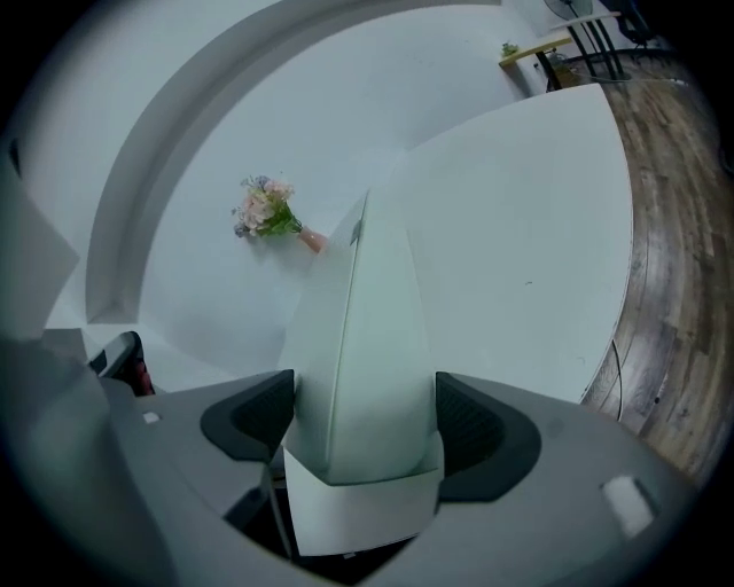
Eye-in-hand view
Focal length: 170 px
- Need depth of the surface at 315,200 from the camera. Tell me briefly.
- Roughly 19.9 inches.
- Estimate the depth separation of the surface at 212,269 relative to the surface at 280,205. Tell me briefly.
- 4.3 inches.
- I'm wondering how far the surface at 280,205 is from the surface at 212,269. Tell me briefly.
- Approximately 13.7 inches.
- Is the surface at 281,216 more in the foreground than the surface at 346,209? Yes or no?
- Yes
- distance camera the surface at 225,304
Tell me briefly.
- 19.7 inches, roughly.
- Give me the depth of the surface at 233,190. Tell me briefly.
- Around 16.0 inches.
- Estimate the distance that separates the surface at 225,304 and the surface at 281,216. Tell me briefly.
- About 15.2 inches apart.
